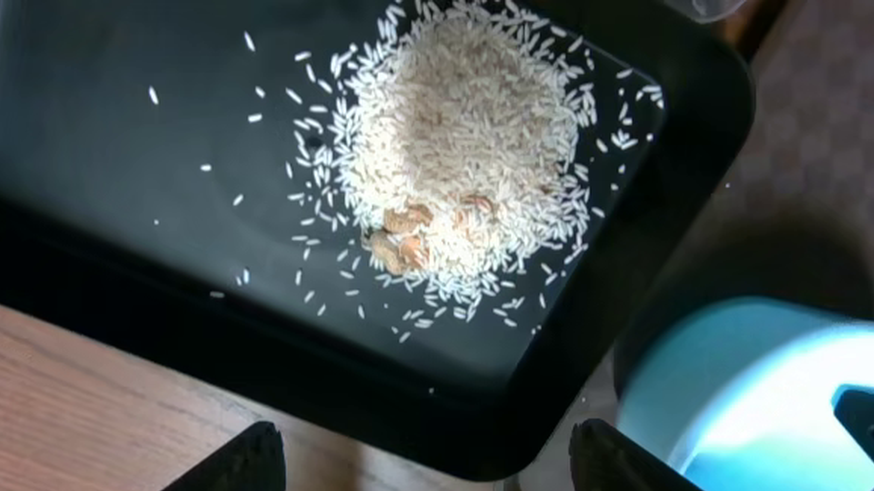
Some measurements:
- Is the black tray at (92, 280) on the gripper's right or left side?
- left
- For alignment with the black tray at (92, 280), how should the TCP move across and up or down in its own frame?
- left by 13.9 centimetres, down by 2.1 centimetres
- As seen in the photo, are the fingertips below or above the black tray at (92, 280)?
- below
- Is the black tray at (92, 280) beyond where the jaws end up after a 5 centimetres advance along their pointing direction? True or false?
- true
